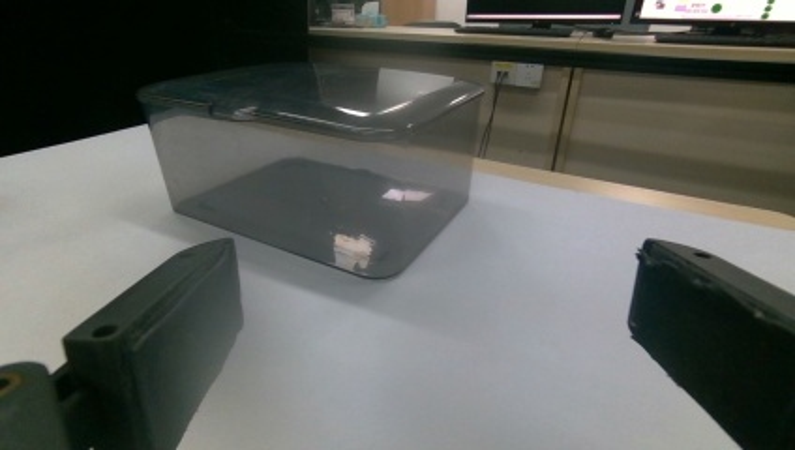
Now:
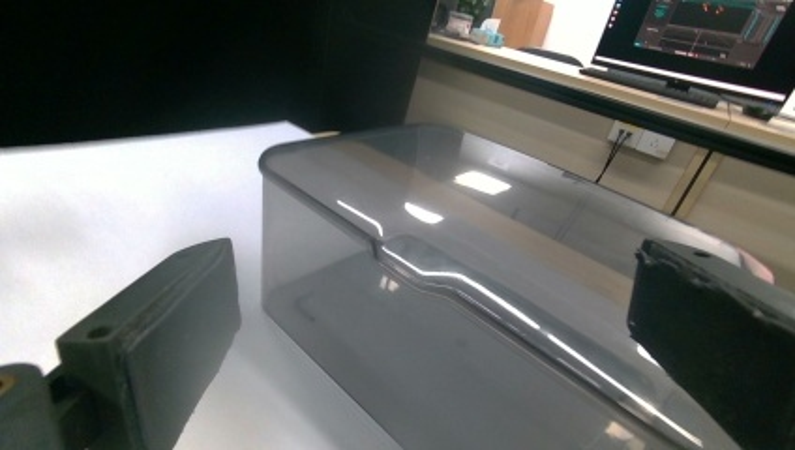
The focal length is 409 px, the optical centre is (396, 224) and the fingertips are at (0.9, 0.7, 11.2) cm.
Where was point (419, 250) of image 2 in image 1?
[234, 102]
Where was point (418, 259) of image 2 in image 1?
[232, 106]
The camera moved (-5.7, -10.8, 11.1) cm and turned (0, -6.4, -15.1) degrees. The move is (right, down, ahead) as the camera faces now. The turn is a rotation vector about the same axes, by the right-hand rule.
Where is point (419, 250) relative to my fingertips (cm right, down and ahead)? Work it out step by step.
Same point in image 1: (234, 102)
Lens distortion: small
Without the rotation = (234, 102) rotated by (0, 6.4, 15.1) degrees = (320, 75)
Parallax in y = 75 - 250 = -175 px
Pixels from centre = 75 - 224 = -149 px
Depth = (focal length * move down - pixels from centre * move ahead) / parallax = (409 * (-10.8) - (-149) * 11.1) / (-175) = (-4417.2 - (-1653.9)) / (-175) = -2763.3 / (-175) = 15.8 cm
Right of the camera = (x - centre x) * depth / focal length = (419 - 396) * 15.8 / 409 = 0.9 cm
Down from the camera = (y - centre y) * depth / focal length = (250 - 224) * 15.8 / 409 = 1.0 cm
Offset = (right, down, depth) - fingertips = (0.9, 1.0, 15.8) - (0.9, 0.7, 11.2) = (0.0, 0.3, 4.6) cm
If I closed now, would that point be between the fingertips? no
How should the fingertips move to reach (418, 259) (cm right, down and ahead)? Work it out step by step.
Same point in image 1: (232, 106)
Lens distortion: small
Without the rotation = (232, 106) rotated by (0, 6.4, 15.1) degrees = (317, 78)
Parallax in y = 78 - 259 = -181 px
Pixels from centre = 78 - 224 = -146 px
Depth = (focal length * move down - pixels from centre * move ahead) / parallax = (409 * (-10.8) - (-146) * 11.1) / (-181) = (-4417.2 - (-1620.6)) / (-181) = -2796.6 / (-181) = 15.5 cm
Right of the camera = (x - centre x) * depth / focal length = (418 - 396) * 15.5 / 409 = 0.8 cm
Down from the camera = (y - centre y) * depth / focal length = (259 - 224) * 15.5 / 409 = 1.3 cm
Offset = (right, down, depth) - fingertips = (0.8, 1.3, 15.5) - (0.9, 0.7, 11.2) = (-0.1, 0.6, 4.3) cm
If I closed now, would that point be between the fingertips? no
